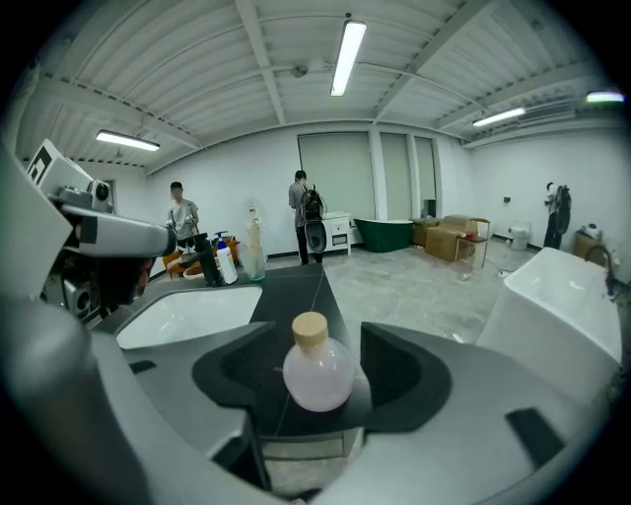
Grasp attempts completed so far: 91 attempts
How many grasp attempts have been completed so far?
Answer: 91 attempts
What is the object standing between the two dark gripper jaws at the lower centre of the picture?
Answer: It is a small, round, translucent bottle with a tan cap.
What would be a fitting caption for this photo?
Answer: Robot gripper's view of a bathroom-fixture workspace
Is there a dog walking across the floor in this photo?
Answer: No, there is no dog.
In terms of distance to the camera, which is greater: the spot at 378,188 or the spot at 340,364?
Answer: the spot at 378,188
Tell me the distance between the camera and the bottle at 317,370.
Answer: 0.11 m
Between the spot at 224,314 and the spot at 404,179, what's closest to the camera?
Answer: the spot at 224,314
